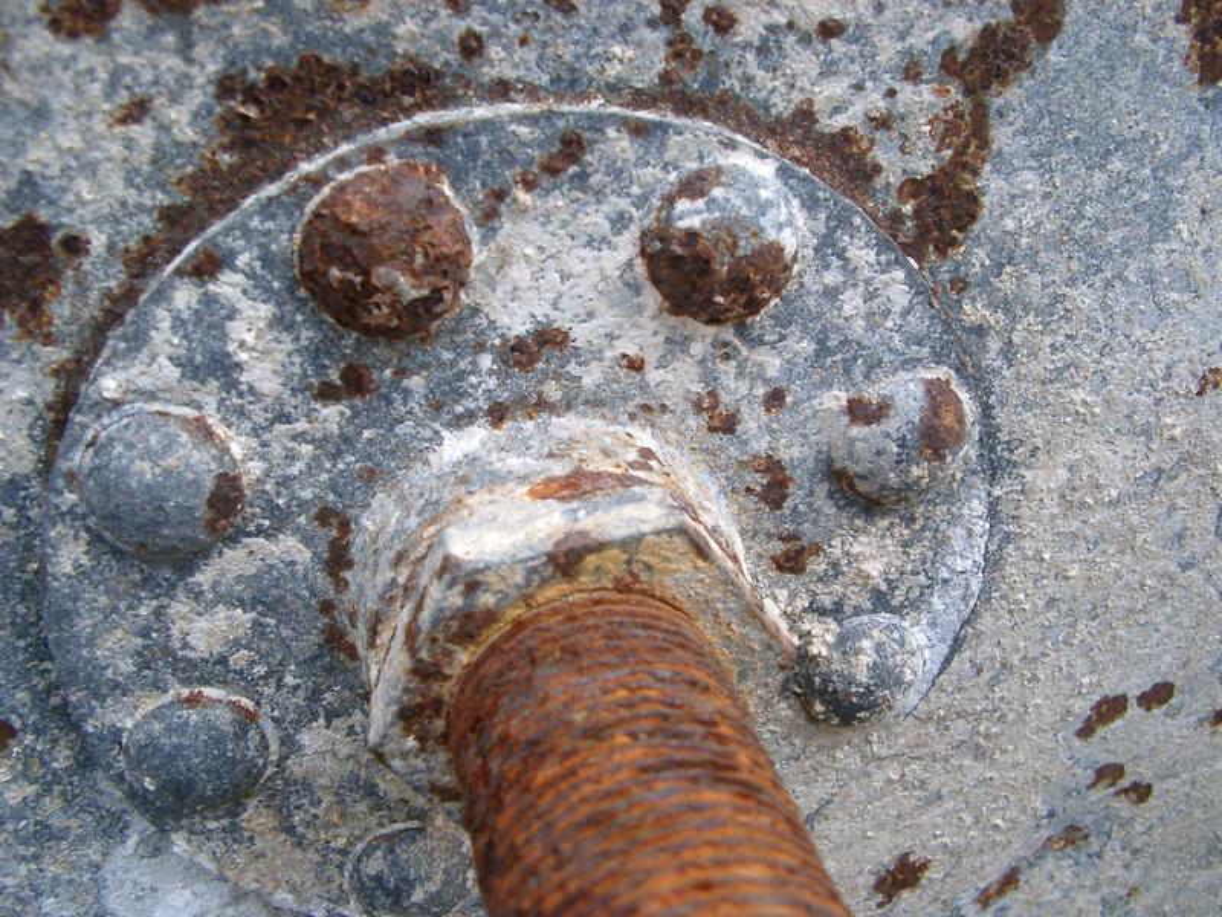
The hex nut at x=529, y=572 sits 20cm from the camera.
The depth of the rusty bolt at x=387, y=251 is 20cm.
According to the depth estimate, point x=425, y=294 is 20cm from the camera.
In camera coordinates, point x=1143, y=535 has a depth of 25cm.
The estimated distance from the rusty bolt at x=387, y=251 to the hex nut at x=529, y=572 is 4cm.
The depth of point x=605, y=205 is 21cm.
